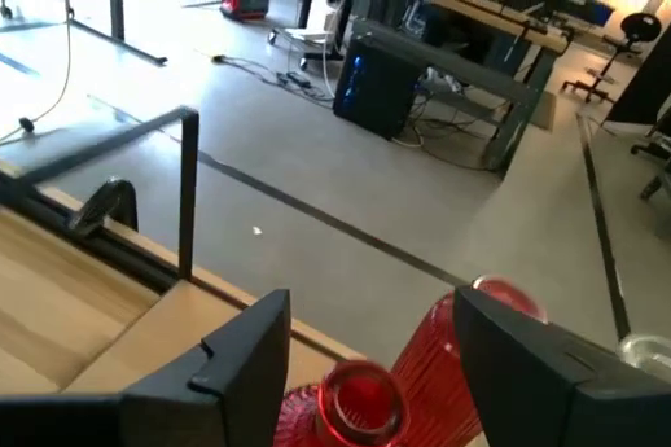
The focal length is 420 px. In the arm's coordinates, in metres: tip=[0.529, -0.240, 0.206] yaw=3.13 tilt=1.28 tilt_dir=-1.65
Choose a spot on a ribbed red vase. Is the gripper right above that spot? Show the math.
Ribbed red vase: at (343, 415)
Spot straight below the gripper: (353, 356)
Error right in the image ≈ -0.002 m
Error up in the image ≈ -0.016 m
Image right, in the arm's axes = (cos(yaw), sin(yaw)) = (cos(3.13), sin(3.13)) = (-1.000, 0.012)
Image up, in the arm's axes = (-sin(yaw), cos(yaw)) = (-0.012, -1.000)
Move = error right × image right + error up × image up = -0.002 × (-1.000, 0.012) + (-0.016) × (-0.012, -1.000) = (0.002, 0.016) m
New position = tip + move = (0.529, -0.240) + (0.002, 0.016) = (0.531, -0.224) m
Distance to move = √(0.002² + 0.016²) = 0.016 m
Lined up (within 0.02 m)? 0.016 < 0.02, so yes
